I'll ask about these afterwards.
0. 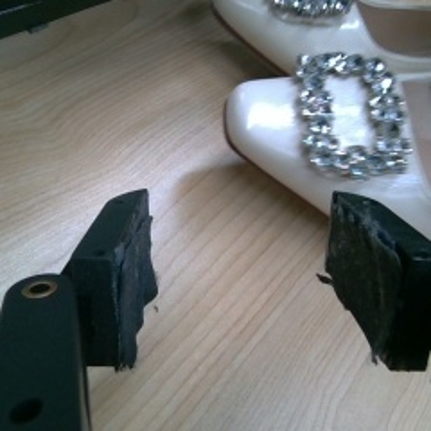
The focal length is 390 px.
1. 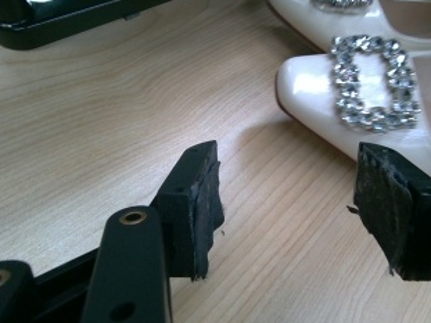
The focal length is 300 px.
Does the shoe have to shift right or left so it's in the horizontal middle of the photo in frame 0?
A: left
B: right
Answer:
A
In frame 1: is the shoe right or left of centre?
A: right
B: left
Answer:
A
